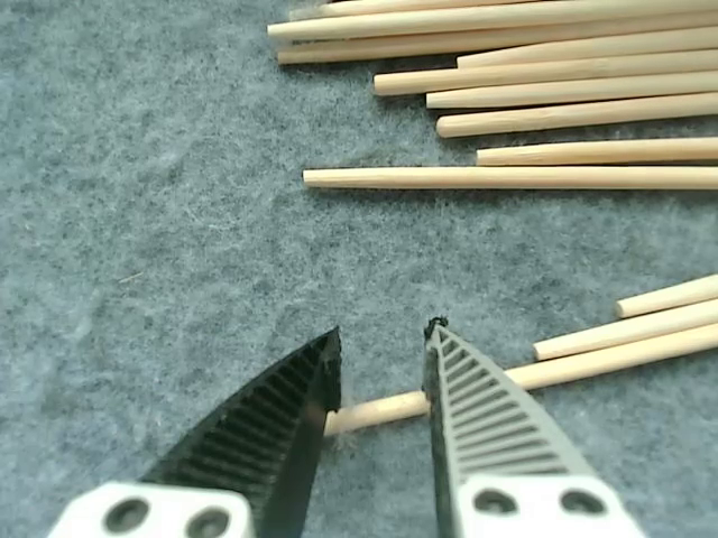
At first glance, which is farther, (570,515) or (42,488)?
(42,488)

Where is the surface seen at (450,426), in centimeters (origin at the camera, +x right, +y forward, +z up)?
(1.7, 9.4, -2.9)

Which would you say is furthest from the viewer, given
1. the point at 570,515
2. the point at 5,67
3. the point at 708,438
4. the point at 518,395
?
the point at 5,67

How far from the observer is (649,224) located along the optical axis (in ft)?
0.43

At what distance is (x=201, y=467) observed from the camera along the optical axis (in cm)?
7.9

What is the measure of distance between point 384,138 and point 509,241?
4.4cm

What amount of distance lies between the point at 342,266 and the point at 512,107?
6.2 centimetres

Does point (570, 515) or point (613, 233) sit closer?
point (570, 515)

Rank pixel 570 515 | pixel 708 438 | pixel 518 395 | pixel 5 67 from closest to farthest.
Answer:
pixel 570 515 < pixel 518 395 < pixel 708 438 < pixel 5 67

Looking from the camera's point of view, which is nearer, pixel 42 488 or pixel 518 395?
pixel 518 395

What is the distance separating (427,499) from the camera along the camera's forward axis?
0.418 feet

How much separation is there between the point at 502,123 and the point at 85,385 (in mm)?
131

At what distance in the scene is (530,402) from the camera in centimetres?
9.8

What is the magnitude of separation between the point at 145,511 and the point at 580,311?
0.11m

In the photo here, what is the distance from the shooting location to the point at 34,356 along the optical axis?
0.459 feet

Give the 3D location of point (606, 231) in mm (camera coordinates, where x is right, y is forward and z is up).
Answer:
(64, 132, 9)

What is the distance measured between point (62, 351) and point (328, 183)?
8.6cm

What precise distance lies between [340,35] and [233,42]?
1.26 inches

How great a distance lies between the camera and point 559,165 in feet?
0.43

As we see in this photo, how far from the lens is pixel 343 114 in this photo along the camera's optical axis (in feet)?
0.46

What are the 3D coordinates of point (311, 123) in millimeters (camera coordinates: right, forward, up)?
(-13, 140, 40)

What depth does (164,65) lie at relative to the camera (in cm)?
14.5

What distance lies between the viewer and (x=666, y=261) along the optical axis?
0.13m
